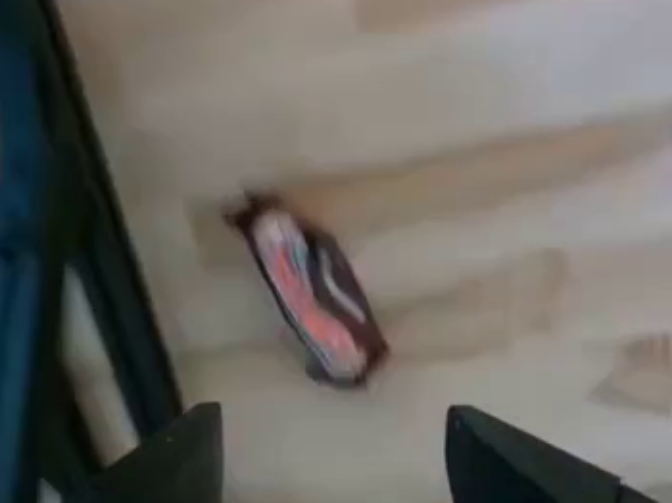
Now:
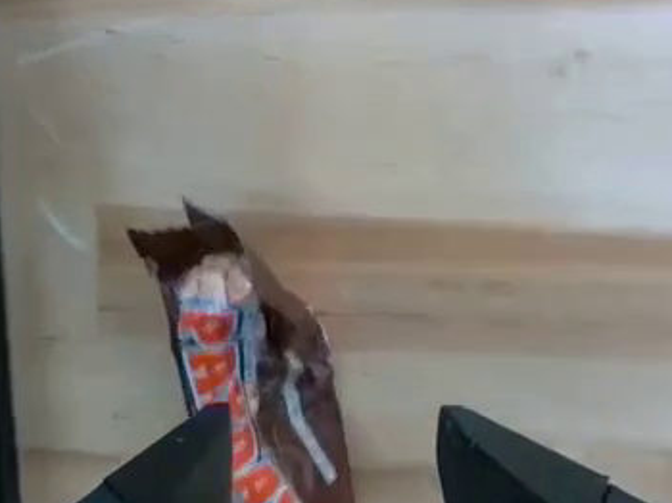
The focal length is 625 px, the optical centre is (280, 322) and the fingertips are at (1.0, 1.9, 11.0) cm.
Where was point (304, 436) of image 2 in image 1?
[342, 299]
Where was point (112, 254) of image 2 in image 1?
[203, 228]
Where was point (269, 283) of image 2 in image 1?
[302, 220]
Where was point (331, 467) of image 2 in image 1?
[361, 313]
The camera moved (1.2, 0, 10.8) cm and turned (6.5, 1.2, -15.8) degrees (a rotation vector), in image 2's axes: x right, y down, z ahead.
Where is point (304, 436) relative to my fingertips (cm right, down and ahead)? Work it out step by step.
Match in image 1: (342, 299)
Lens distortion: small
Corrected for the turn = (342, 299) rotated by (-6.5, -1.2, 15.8) degrees = (323, 385)
Parallax in y = 385 − 436 = -51 px
Pixels from centre = 385 − 322 = 63 px
Depth = (focal length × move down − pixels from centre × move ahead) / parallax = (625 × 0 − 63 × 10.8) / (-51) = (0 − 680.4) / (-51) = -680.4 / (-51) = 13.3 cm
Right of the camera = (x − centre x) × depth / focal length = (304 − 280) × 13.3 / 625 = 0.5 cm
Down from the camera = (y − centre y) × depth / focal length = (436 − 322) × 13.3 / 625 = 2.4 cm
Offset = (right, down, depth) − fingertips = (0.5, 2.4, 13.3) − (1.0, 1.9, 11.0) = (-0.5, 0.5, 2.3) cm
Would closing now pinch that exact spot? no
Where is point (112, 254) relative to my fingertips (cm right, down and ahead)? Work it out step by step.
Match in image 1: (203, 228)
Lens distortion: small
Corrected for the turn = (203, 228) rotated by (-6.5, -1.2, 15.8) degrees = (209, 280)
Parallax in x = 209 − 112 = 97 px
Pixels from centre = 209 − 280 = -71 px
Depth = (focal length × move right − pixels from centre × move ahead) / parallax = (625 × 1.2 − (-71) × 10.8) / 97 = (750 − (-766.8)) / 97 = 1516.8 / 97 = 15.6 cm
Right of the camera = (x − centre x) × depth / focal length = (112 − 280) × 15.6 / 625 = -4.2 cm
Down from the camera = (y − centre y) × depth / focal length = (254 − 322) × 15.6 / 625 = -1.7 cm
Offset = (right, down, depth) − fingertips = (-4.2, -1.7, 15.6) − (1.0, 1.9, 11.0) = (-5.2, -3.6, 4.6) cm
Would closing now pinch that exact spot? no
